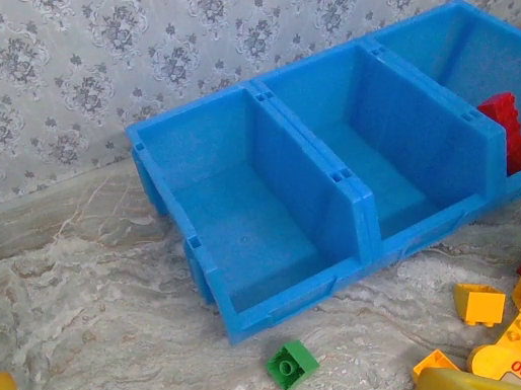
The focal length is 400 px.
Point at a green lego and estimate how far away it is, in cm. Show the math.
Position in the image: (291, 365)
Edge pixels: (275, 378), (307, 351)
Apparent size = √((307 − 275)² + (378 − 351)²) = 42 px
Actual size ≈ 3.9 cm
Depth = focal length × actual size / apparent size = 400 × 3.9 / 42 = 37.1 cm
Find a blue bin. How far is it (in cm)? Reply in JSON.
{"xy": [302, 177], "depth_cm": 40.8}
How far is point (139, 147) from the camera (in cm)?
41.1
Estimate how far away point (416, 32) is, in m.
0.492
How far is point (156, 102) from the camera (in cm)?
53.7
